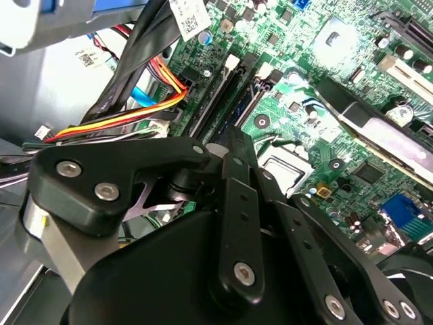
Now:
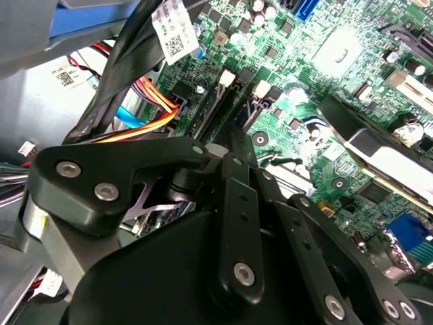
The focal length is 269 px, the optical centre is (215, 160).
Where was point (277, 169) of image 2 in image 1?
[278, 150]
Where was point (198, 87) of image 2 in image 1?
[205, 71]
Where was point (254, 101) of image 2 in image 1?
[256, 84]
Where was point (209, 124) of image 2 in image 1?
[215, 106]
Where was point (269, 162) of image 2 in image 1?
[270, 144]
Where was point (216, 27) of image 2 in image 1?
[222, 15]
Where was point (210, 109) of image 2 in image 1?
[216, 90]
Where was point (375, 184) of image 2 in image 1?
[369, 165]
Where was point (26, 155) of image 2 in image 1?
[41, 138]
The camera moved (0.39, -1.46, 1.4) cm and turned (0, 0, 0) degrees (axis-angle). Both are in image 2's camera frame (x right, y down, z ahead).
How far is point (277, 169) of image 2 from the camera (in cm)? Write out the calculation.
Match in image 1: (278, 150)
Lens distortion: small
With the camera's turn undone = (278, 150) rotated by (0, 0, 0) degrees = (278, 150)
Disparity in y = 150 - 169 = -19 px
Pixels from centre = 150 - 160 = -10 px
Depth = (focal length * move down - pixels from centre * move ahead) / disparity = (269 * (-1.46) - (-10) * 1.4) / (-19) = (-392.74 - (-14)) / (-19) = -378.74 / (-19) = 19.9 cm
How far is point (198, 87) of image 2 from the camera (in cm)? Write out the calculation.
Match in image 1: (205, 71)
Lens distortion: small
With the camera's turn undone = (205, 71) rotated by (0, 0, 0) degrees = (205, 71)
Disparity in y = 71 - 87 = -16 px
Pixels from centre = 71 - 160 = -89 px
Depth = (focal length * move down - pixels from centre * move ahead) / disparity = (269 * (-1.46) - (-89) * 1.4) / (-16) = (-392.74 - (-124.6)) / (-16) = -268.14 / (-16) = 16.8 cm
